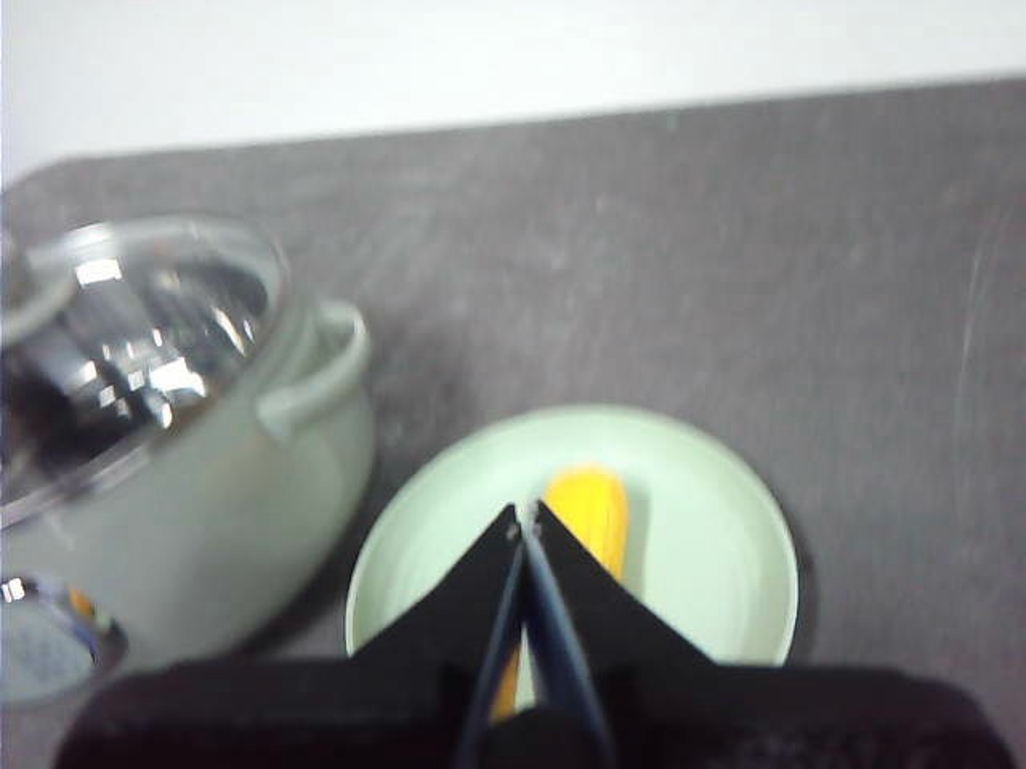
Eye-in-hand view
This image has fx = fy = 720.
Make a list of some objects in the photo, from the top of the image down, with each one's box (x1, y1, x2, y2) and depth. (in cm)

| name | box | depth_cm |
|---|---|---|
| glass pot lid | [0, 216, 287, 525] | 42.8 |
| light green plate | [345, 405, 798, 663] | 34.3 |
| yellow corn cob | [492, 466, 630, 719] | 33.6 |

